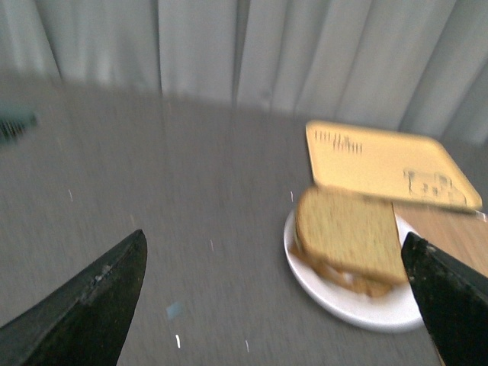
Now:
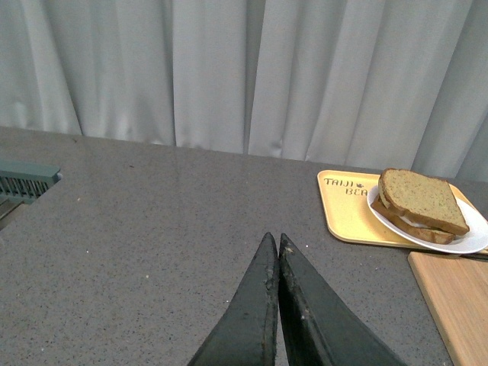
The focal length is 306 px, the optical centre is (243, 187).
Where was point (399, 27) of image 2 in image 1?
out of view
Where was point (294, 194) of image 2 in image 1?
[282, 144]
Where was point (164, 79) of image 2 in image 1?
[148, 16]
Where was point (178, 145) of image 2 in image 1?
[164, 89]
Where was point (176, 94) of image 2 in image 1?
[161, 34]
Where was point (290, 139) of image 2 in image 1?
[281, 88]
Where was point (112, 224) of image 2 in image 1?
[95, 168]
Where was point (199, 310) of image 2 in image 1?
[184, 251]
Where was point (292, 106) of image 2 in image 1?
[284, 52]
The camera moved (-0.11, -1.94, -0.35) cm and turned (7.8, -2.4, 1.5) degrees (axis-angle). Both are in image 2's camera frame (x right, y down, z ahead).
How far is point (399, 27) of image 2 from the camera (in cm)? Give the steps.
Same point in image 1: out of view, so can't triangulate
Depth by eye: about 56.8 cm
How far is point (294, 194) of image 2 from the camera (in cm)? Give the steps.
Same point in image 1: (282, 144)
Lens distortion: small
Corrected for the turn = (282, 144) rotated by (-7.8, 2.4, -1.5) degrees = (294, 185)
Parallax in y = 185 - 194 = -9 px, too small to triangulate
Depth by eye: about 62.8 cm
